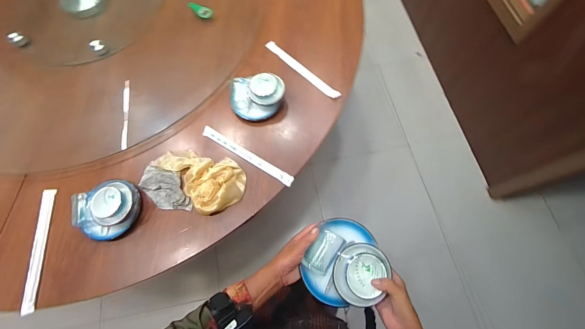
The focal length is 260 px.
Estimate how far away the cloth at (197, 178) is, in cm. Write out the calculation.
Endpoints: (167, 151), (226, 208)
Actual span ≈ 22.1 cm
Span in pixels = √((226 − 167)² + (208 − 151)²) = 82 px
Distance = focal length × actual span ÷ span in pixels = 260 × 22.1 ÷ 82 = 70.1 cm
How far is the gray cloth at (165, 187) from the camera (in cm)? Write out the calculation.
Endpoints: (149, 163), (191, 210)
Actual span ≈ 17.0 cm
Span in pixels = √((191 − 149)² + (210 − 163)²) = 63 px
Distance = focal length × actual span ÷ span in pixels = 260 × 17.0 ÷ 63 = 70.2 cm
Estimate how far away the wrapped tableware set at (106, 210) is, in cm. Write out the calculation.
Endpoints: (71, 210), (140, 210)
Actual span ≈ 17.7 cm
Span in pixels = 140 − 71 = 69 px
Distance = focal length × actual span ÷ span in pixels = 260 × 17.7 ÷ 69 = 66.7 cm
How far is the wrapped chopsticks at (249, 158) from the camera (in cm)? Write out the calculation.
Endpoints: (203, 129), (292, 182)
Actual span ≈ 29.2 cm
Span in pixels = √((292 − 203)² + (182 − 129)²) = 104 px
Distance = focal length × actual span ÷ span in pixels = 260 × 29.2 ÷ 104 = 73.0 cm
